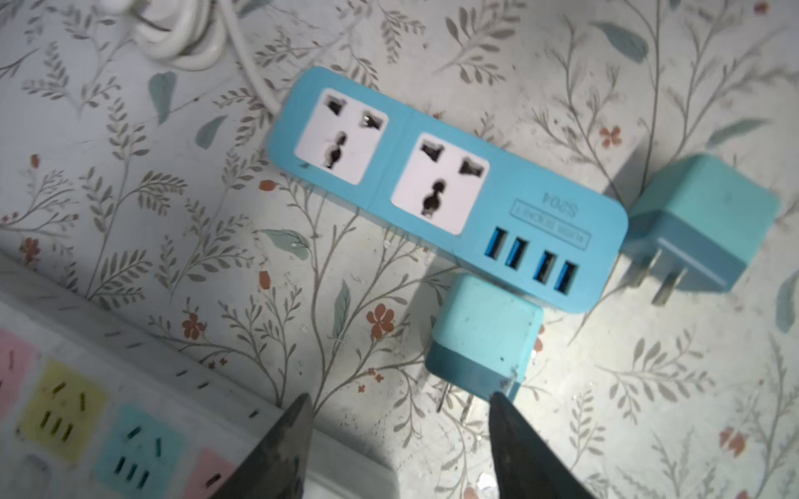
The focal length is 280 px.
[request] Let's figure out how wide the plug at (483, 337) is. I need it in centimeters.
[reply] 4.2 centimeters
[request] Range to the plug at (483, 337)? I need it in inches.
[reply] 4.7 inches
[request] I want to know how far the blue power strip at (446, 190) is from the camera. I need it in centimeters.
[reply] 12.3 centimeters
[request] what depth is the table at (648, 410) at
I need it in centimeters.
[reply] 13.8 centimeters
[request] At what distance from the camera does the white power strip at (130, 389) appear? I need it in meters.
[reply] 0.126 meters
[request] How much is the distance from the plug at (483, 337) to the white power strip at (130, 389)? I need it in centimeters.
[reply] 16.0 centimeters
